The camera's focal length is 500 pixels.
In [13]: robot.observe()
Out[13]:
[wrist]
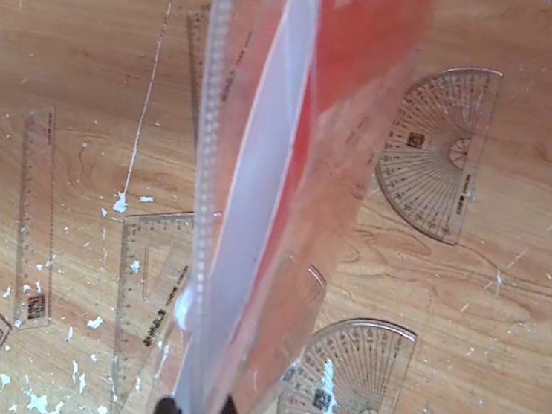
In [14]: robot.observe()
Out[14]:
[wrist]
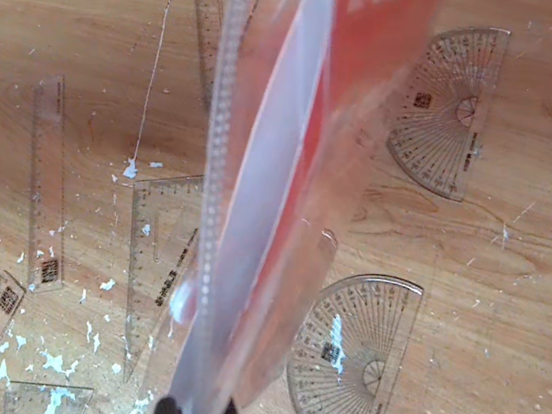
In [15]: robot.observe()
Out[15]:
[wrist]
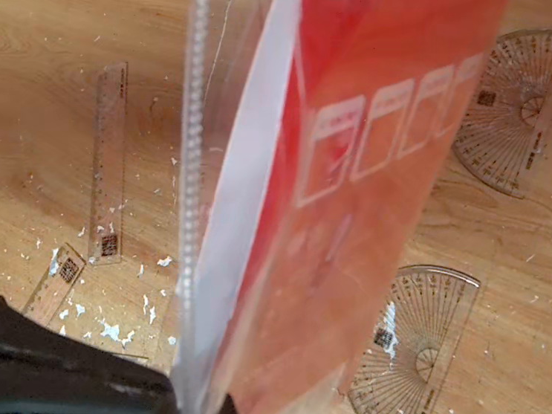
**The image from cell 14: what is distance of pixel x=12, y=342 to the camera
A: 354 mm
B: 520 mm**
A

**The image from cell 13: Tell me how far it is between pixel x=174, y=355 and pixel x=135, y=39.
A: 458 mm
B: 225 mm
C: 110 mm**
B

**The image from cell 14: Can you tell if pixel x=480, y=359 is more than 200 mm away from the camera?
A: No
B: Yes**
B

